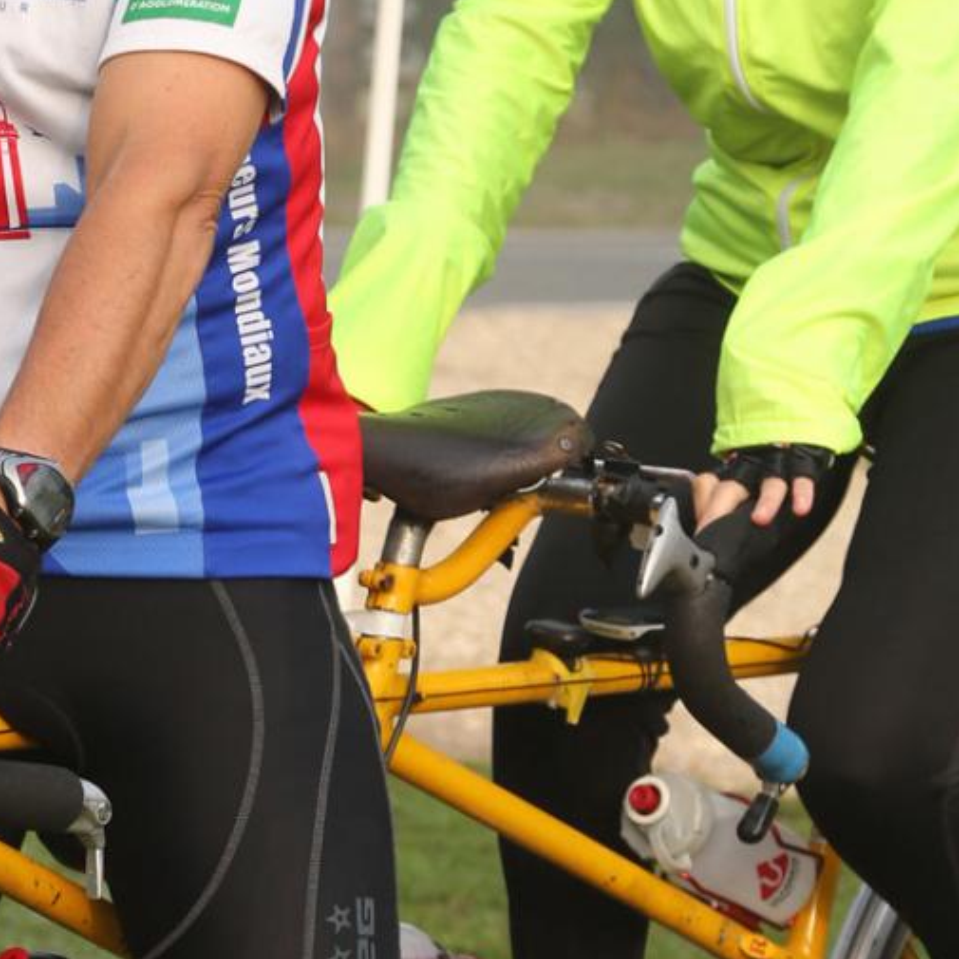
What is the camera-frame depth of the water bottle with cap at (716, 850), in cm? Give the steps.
Opposite edges: (625, 795), (808, 902)
Physical size across the line of sight ≈ 23.7 cm
Size in pixels = √((808 - 625)² + (902 - 795)²) = 212 px
Focal length ≈ 3800 px
Distance = focal length × physical size / size in pixels = 3800 × 23.7 / 212 = 424.8 cm
